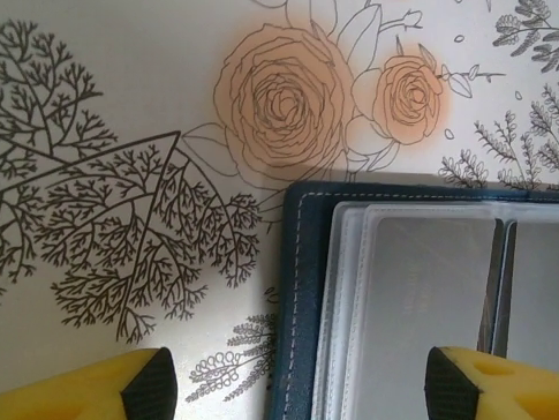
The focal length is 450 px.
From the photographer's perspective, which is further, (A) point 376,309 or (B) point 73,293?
(A) point 376,309

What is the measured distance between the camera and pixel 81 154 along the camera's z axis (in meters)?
0.09

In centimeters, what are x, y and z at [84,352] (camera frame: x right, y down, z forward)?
(-4.2, 3.1, 9.8)

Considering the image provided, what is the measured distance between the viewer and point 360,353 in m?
0.12

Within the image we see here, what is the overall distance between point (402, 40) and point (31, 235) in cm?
10.8

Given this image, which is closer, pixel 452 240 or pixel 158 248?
pixel 158 248

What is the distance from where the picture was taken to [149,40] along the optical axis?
0.10 metres

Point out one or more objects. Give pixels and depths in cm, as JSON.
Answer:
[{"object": "grey card", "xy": [422, 308], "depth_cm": 12.8}, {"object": "card holder", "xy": [295, 308], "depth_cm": 11.3}]

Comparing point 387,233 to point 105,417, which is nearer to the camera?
point 105,417

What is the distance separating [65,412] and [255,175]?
63 mm

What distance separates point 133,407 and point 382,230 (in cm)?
7.2

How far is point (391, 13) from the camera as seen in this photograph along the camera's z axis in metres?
0.12

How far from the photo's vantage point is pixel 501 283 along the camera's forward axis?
0.15 metres

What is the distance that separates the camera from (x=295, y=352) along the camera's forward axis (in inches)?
4.51

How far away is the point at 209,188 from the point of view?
4.19 inches

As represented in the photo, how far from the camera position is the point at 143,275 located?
102 millimetres

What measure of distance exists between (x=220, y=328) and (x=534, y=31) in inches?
5.81

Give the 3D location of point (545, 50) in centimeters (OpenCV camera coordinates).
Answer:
(9.8, -5.9, 16.1)
